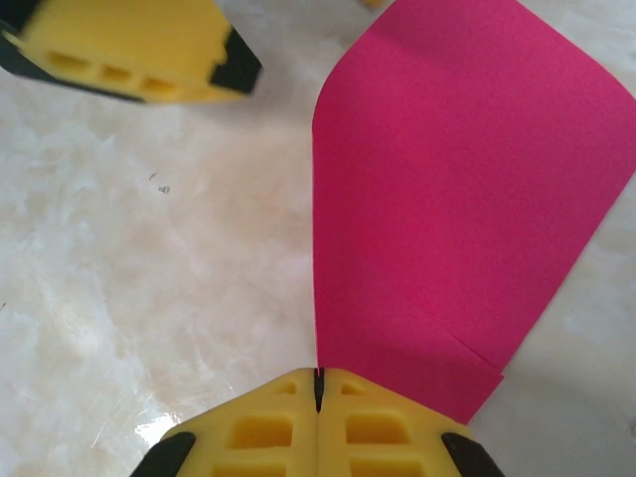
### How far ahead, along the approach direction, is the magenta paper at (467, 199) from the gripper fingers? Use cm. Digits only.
5.6

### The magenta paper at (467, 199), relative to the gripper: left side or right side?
right

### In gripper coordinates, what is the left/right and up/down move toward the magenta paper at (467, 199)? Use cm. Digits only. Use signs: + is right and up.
(5.0, 2.8)

